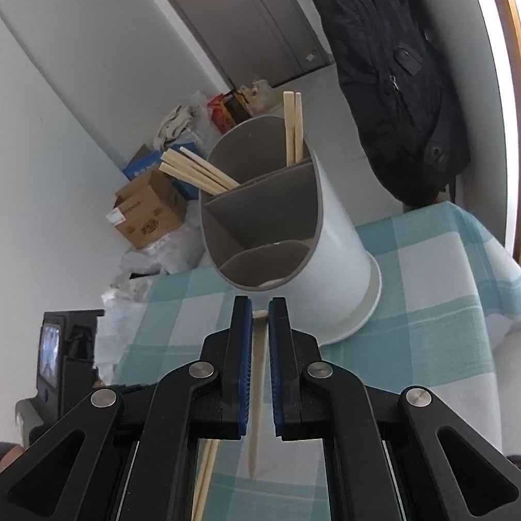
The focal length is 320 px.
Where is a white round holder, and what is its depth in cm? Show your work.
Pixel: (299, 222)
Endpoints: (223, 136), (338, 340)
Apparent size = √((338 − 223)² + (340 − 136)²) = 234 px
Actual size ≈ 20.0 cm
Distance from the camera = focal length × actual size / apparent size = 320 × 20.0 / 234 = 27.4 cm
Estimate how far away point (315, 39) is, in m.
2.10
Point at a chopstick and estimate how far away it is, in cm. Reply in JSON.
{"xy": [210, 451], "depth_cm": 23.8}
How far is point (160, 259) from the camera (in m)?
1.17
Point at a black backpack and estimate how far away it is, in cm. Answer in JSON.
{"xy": [396, 85], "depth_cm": 34.7}
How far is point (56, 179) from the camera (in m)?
1.08
